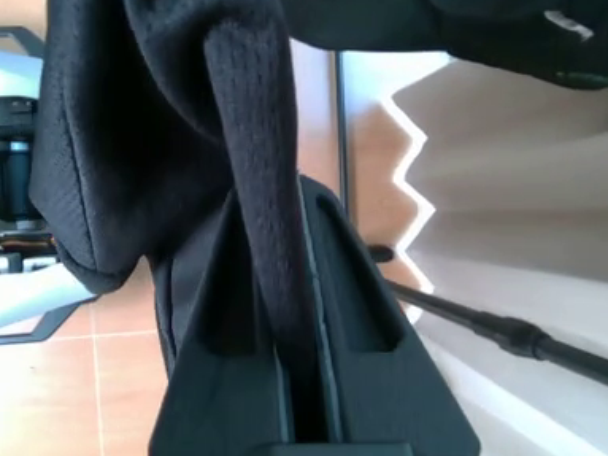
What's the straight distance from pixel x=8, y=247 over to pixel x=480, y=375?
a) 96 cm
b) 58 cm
a
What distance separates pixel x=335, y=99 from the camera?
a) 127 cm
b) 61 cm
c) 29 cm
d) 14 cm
a
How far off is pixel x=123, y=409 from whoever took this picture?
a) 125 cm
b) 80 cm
a
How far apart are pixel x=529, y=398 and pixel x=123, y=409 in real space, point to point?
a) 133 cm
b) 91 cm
b
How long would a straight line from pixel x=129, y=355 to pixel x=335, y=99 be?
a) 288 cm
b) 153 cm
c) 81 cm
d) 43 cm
c
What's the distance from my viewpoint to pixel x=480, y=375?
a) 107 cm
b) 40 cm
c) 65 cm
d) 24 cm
a
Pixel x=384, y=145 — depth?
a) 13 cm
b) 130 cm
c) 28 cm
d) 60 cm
b
